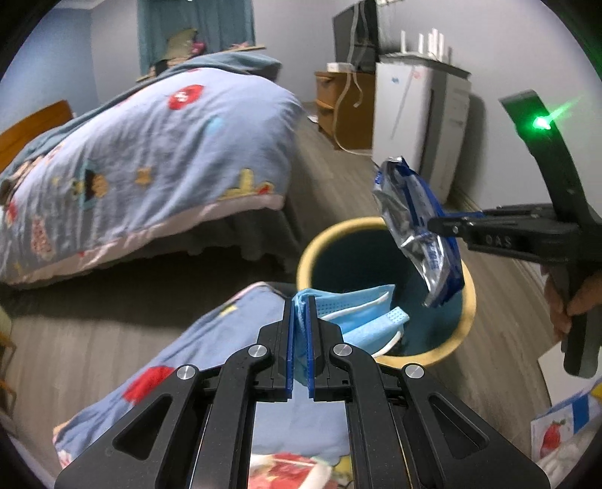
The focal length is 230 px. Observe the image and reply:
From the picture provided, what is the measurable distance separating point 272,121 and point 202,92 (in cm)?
17.3

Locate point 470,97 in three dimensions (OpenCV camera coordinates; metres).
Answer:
(0.675, -0.603, 0.584)

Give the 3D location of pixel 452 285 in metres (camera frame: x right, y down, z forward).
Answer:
(0.142, 0.035, 0.182)

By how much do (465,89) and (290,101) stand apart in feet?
2.348

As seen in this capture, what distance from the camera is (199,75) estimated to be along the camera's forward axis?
0.375m

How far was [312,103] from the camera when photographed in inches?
99.73

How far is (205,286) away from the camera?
0.630 metres

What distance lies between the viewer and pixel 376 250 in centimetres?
41.2

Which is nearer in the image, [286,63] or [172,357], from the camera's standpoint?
[172,357]

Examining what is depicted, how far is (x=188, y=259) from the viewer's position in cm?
70.4

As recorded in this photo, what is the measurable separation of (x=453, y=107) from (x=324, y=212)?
65.3 cm

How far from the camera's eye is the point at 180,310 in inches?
22.51

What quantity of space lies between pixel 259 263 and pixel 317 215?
0.299 m

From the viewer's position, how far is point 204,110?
1.038 ft

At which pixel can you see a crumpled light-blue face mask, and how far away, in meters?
[353,312], 0.136 meters

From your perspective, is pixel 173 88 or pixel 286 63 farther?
pixel 286 63

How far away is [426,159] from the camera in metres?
0.722
